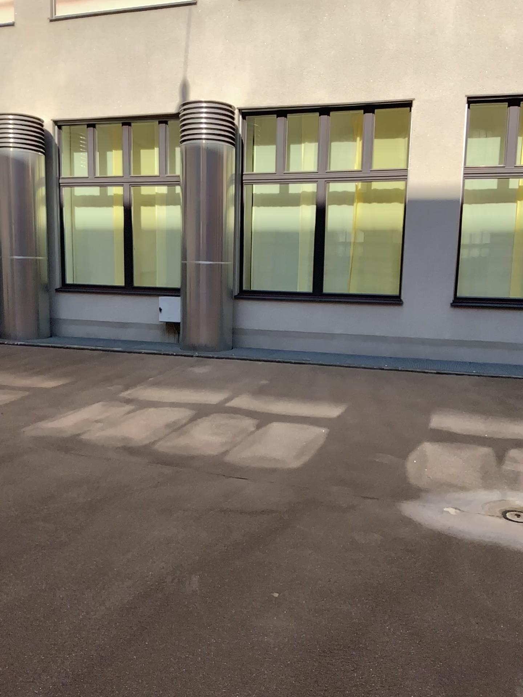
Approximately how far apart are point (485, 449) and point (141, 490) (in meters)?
2.65

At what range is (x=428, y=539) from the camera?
3.21 metres

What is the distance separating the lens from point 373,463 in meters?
4.33

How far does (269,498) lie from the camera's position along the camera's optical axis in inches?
144

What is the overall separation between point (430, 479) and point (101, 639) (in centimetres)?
256

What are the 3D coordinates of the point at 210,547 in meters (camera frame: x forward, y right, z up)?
(2.99, -0.27, -1.03)

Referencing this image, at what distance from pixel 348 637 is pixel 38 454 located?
2809 millimetres

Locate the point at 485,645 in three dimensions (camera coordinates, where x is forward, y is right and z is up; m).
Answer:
(2.28, 0.87, -1.17)

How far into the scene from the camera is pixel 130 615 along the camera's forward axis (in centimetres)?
239

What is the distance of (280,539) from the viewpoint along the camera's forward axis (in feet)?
10.3

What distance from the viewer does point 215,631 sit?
7.57 feet

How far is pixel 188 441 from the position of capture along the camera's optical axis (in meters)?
4.68

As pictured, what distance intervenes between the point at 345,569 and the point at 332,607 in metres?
0.35

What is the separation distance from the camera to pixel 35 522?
126 inches

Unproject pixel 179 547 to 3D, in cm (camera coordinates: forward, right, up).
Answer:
(298, -42, -102)

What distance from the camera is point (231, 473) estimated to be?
4.04m
